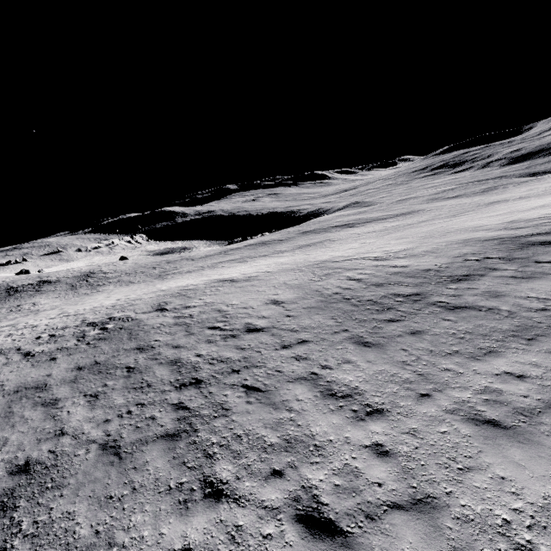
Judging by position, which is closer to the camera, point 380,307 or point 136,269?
point 380,307

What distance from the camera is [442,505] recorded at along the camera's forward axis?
4.67 metres

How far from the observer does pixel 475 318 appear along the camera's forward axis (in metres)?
9.81

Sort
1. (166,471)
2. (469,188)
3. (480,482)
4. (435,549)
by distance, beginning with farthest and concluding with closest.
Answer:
(469,188)
(166,471)
(480,482)
(435,549)

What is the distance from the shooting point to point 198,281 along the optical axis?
91.4ft

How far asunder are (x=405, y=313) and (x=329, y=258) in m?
13.1

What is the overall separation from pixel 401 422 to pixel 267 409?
11.2 feet

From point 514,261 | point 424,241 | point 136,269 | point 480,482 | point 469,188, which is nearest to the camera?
point 480,482

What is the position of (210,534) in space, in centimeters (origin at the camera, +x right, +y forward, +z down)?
(-119, 502, 472)

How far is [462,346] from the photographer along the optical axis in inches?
335

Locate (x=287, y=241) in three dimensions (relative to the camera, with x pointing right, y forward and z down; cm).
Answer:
(238, 5244, -647)

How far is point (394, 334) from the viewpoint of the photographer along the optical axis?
988cm

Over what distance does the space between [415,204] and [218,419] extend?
67.7 m

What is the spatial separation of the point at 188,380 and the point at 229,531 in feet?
17.4

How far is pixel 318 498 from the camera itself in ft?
17.1

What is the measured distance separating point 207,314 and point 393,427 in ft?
36.6

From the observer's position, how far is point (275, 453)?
6336mm

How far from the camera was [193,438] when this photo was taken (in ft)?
23.6

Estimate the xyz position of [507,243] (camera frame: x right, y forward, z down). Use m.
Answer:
(13.88, 16.48, -1.93)

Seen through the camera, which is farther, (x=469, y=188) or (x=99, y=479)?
(x=469, y=188)

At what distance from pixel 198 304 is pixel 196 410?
9975mm

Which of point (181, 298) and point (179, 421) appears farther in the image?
point (181, 298)

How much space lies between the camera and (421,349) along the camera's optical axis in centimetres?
877
